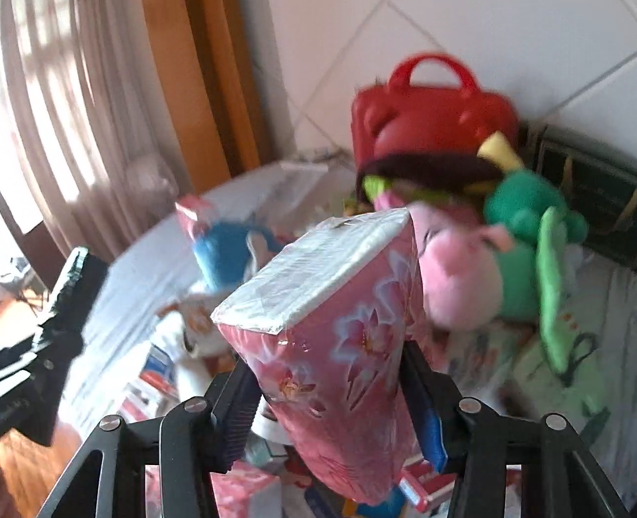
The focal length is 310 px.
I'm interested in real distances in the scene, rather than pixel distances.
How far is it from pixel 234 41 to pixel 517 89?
0.720m

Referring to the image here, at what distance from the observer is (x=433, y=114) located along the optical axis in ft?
1.339

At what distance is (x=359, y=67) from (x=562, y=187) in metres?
0.521

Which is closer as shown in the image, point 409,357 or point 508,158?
point 409,357

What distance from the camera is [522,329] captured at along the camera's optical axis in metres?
0.245

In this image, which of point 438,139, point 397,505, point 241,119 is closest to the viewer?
point 397,505

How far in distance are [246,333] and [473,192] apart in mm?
343

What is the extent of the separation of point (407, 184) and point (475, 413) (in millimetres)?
308

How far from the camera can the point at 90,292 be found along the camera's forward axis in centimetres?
16.6

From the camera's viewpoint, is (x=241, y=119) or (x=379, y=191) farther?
(x=241, y=119)

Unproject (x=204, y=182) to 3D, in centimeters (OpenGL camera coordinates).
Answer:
(-42.8, 28.8, -106.7)

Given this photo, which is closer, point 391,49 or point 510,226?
point 510,226

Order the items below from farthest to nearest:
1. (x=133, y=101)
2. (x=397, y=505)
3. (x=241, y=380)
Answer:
(x=133, y=101)
(x=397, y=505)
(x=241, y=380)

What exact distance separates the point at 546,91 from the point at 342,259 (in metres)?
0.620

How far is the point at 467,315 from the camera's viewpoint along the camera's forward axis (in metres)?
0.223

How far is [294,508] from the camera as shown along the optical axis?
20.1 centimetres

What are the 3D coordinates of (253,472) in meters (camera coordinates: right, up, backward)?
(-0.055, -0.171, -0.198)

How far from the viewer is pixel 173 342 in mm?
318

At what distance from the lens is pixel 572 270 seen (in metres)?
0.323

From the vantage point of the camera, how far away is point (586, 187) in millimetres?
347

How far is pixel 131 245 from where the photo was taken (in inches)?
56.12

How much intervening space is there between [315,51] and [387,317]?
0.792m

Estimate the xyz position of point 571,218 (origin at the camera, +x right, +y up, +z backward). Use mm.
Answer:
(304, 51, -271)
